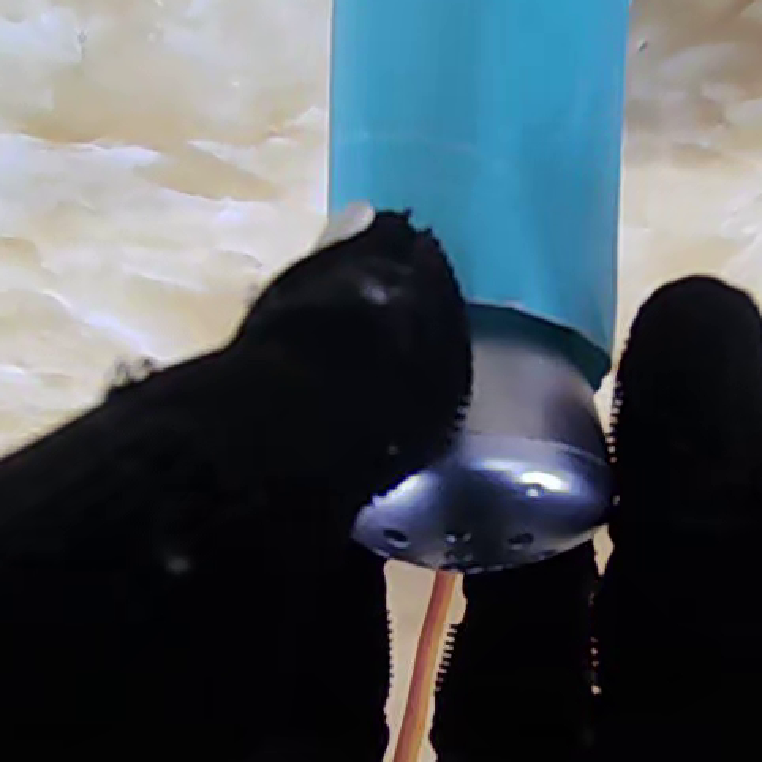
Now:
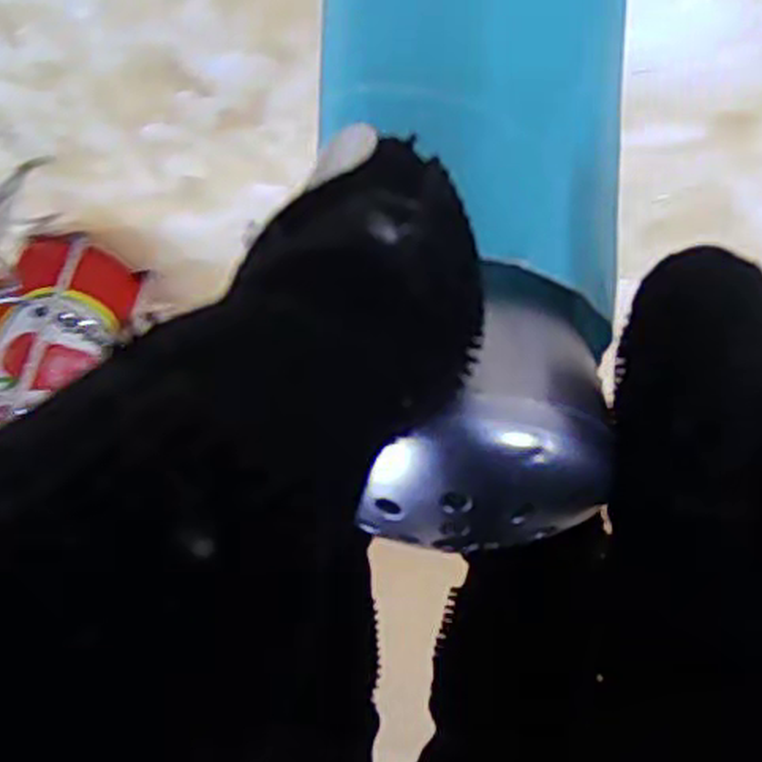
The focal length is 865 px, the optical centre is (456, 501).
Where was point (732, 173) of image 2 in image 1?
[39, 284]
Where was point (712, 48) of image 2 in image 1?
out of view
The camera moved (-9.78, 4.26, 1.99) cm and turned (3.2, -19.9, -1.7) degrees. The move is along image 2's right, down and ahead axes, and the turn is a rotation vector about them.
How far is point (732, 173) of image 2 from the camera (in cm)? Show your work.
Same point in image 1: (39, 284)
Lens distortion: small
Without the rotation = (39, 284) rotated by (-3.2, 19.9, 1.7) degrees = (375, 346)
Shift in x = 375 − 732 = -357 px
Pixels from centre = 375 − 456 = -81 px
Depth = (focal length × move right − pixels from centre × move ahead) / shift = (865 × (-9.78) − (-81) × 1.99) / (-357) = (-8459.7 − (-161.19)) / (-357) = -8298.51 / (-357) = 23.2 cm
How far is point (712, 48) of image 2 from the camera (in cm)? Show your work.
Same point in image 1: out of view, so can't triangulate
Estimated depth ≈ 19.6 cm
